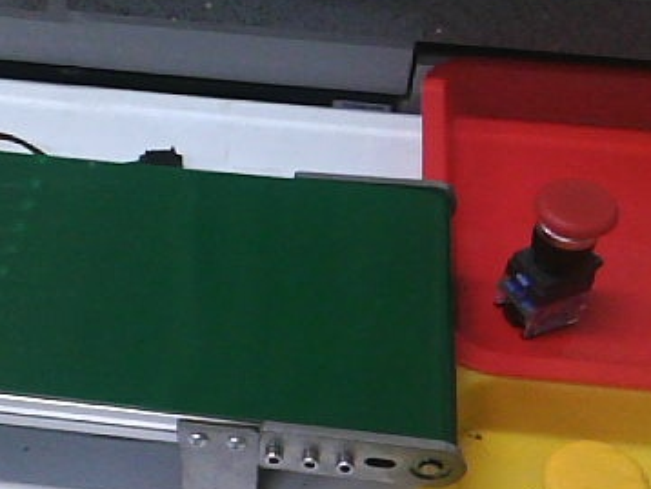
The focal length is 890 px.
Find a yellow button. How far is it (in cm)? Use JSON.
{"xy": [597, 488], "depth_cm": 32.6}
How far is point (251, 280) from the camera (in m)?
0.399
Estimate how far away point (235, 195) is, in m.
0.433
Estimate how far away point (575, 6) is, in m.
0.503
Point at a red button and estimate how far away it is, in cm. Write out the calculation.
Location: (577, 209)
Endpoints: (537, 209), (617, 209)
Size in the image = 617 − 537 = 80 px
True size ≈ 3.5 cm
Distance from the camera = focal length × true size ÷ size in the image = 890 × 3.5 ÷ 80 = 38.9 cm
